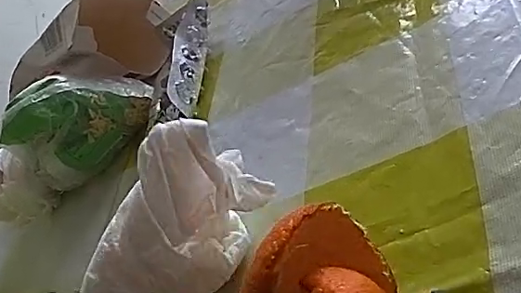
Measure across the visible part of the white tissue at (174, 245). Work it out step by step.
True size ≈ 4.1 cm
Edge pixels: (113, 215), (232, 273)
Apparent size = √((232 - 113)² + (273 - 215)²) = 132 px
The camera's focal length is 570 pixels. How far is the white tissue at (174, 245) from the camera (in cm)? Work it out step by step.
Depth = focal length · true size / apparent size = 570 · 4.1 / 132 = 17.7 cm
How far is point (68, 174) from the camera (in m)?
0.28
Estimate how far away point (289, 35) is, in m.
0.26
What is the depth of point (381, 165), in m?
0.17
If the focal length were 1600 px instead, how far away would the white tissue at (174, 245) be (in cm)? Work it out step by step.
Depth = focal length · true size / apparent size = 1600 · 4.1 / 132 = 49.7 cm
